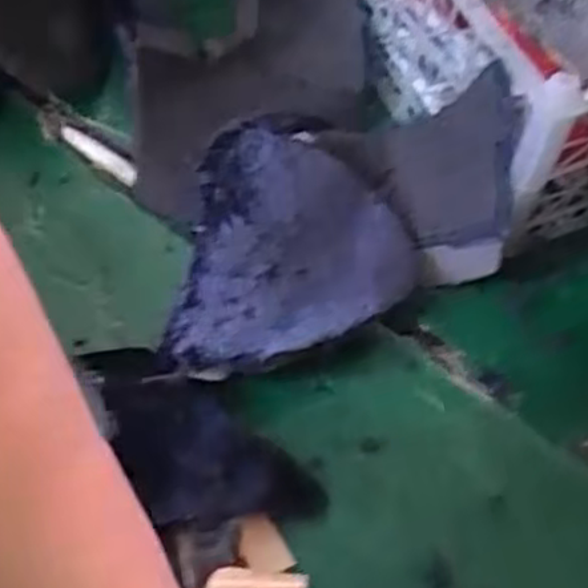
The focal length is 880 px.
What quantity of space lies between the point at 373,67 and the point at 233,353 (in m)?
0.30

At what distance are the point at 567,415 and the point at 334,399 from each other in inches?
6.12

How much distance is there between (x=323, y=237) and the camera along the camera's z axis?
24.60 inches

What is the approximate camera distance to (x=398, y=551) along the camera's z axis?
546mm

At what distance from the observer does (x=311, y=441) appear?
1.908 ft

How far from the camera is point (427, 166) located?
0.64 m

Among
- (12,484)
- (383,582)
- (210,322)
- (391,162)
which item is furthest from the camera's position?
(391,162)

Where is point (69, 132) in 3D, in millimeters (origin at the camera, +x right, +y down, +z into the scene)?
(-185, -133, 719)

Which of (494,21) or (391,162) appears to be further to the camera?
(391,162)

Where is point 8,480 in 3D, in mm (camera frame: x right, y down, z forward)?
(-91, 59, 283)

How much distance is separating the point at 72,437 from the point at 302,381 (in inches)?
12.61

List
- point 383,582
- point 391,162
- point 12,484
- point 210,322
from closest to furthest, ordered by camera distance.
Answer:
point 12,484
point 383,582
point 210,322
point 391,162

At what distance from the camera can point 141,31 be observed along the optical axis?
0.69m

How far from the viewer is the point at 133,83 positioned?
705 millimetres

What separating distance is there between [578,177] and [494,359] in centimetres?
14.2

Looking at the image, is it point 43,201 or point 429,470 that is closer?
point 429,470

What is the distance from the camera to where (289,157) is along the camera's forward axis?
25.22 inches

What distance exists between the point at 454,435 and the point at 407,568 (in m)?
0.09

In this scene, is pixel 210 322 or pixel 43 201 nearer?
pixel 210 322

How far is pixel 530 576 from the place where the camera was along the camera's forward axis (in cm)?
53.8

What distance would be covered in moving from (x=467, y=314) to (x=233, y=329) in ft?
0.56

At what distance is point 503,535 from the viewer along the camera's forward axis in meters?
0.55

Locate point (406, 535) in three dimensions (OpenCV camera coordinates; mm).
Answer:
(69, 148, 551)
